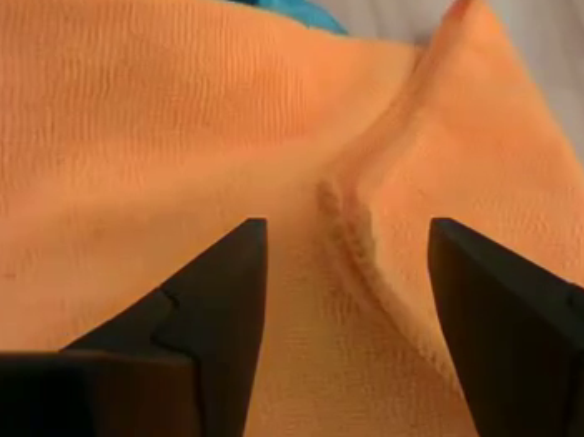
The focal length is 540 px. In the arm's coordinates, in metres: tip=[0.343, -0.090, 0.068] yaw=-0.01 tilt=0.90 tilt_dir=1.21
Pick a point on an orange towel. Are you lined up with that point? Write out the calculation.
Orange towel: pixel (45, 120)
Going straight down, the gripper lands at: (275, 286)
Error right in the image: about -0.064 m
Error up in the image: about 0.037 m
Image right, in the arm's axes = (cos(yaw), sin(yaw)) = (cos(-0.01), sin(-0.01)) = (1.000, -0.010)
Image up, in the arm's axes = (-sin(yaw), cos(yaw)) = (0.010, 1.000)
Move = error right * image right + error up * image up = -0.064 * (1.000, -0.010) + 0.037 * (0.010, 1.000) = (-0.064, 0.038) m
New position = tip + move = (0.343, -0.090) + (-0.064, 0.038) = (0.279, -0.052) m
Length of the move = sqrt((-0.064)^2 + 0.038^2) = 0.074 m
Lined up (within 0.02 m)? 0.074 >= 0.02, so no
